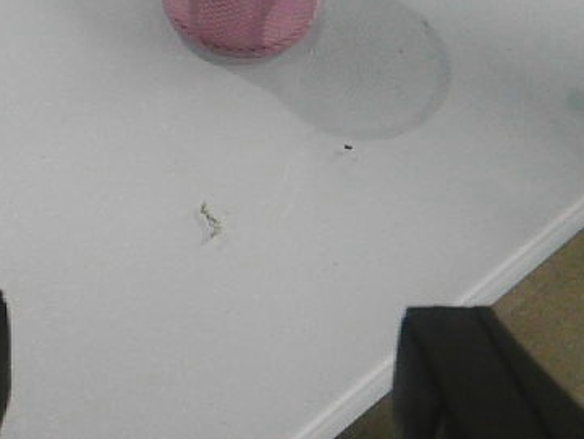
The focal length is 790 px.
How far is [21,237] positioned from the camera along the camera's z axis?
1.096 ft

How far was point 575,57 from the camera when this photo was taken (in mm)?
414

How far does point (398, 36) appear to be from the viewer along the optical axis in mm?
407

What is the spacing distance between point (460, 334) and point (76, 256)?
25.5cm

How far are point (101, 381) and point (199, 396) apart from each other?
1.55 inches

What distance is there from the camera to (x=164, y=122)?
36.7 centimetres

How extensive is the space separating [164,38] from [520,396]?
1.072 feet

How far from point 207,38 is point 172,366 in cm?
15.8

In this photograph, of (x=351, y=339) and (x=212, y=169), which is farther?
(x=212, y=169)

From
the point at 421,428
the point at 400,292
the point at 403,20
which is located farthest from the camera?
the point at 403,20

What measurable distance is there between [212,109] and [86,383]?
13.9 cm

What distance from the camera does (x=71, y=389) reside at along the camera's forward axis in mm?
310

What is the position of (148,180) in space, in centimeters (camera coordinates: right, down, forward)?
(-6.5, -1.7, 35.4)

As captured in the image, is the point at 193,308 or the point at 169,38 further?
the point at 169,38

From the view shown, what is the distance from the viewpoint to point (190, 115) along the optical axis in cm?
37.1

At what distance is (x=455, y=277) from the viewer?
353 mm

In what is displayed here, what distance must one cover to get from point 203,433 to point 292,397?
0.038m

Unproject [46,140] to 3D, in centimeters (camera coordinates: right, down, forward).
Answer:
(-11.3, -3.6, 35.6)

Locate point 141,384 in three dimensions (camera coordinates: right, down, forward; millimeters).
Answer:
(-60, 65, 315)

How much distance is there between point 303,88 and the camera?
385 millimetres

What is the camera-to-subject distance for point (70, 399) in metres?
0.308

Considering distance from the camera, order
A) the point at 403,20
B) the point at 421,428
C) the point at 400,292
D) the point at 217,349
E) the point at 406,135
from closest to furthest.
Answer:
1. the point at 421,428
2. the point at 217,349
3. the point at 400,292
4. the point at 406,135
5. the point at 403,20

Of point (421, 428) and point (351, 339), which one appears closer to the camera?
point (421, 428)
